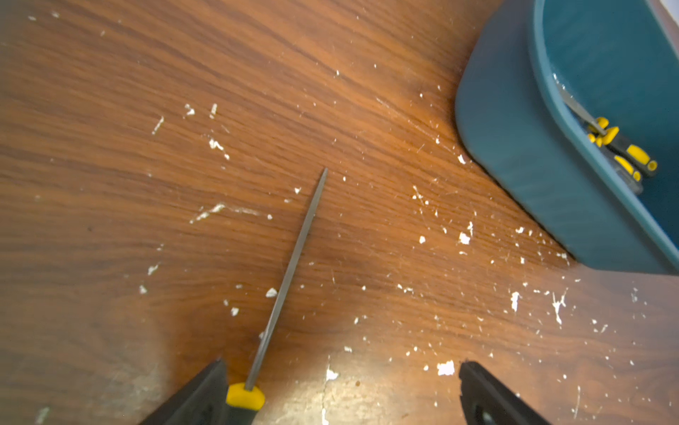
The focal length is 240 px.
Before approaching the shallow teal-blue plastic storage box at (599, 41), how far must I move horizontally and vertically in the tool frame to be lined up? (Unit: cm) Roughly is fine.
right: 23cm, up: 13cm

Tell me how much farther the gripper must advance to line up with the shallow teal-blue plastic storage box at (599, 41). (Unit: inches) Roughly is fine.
8in

